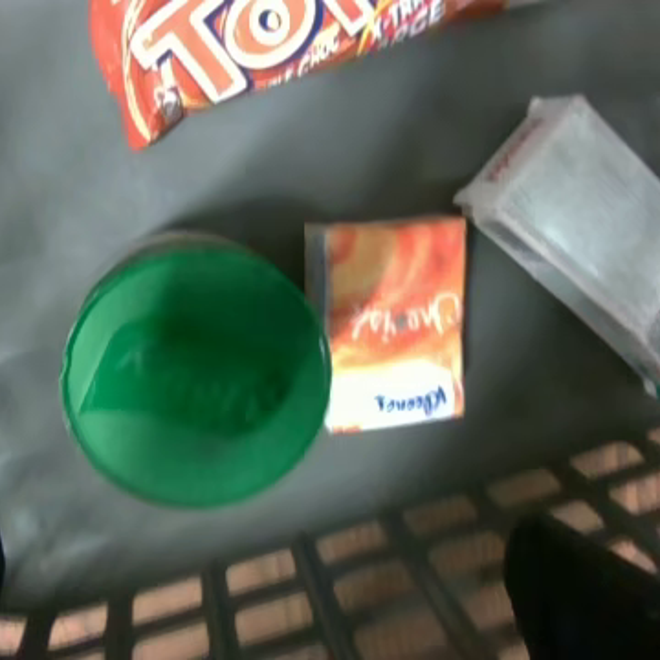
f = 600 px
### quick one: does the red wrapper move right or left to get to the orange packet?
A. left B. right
B

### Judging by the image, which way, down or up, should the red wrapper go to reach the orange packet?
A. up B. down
B

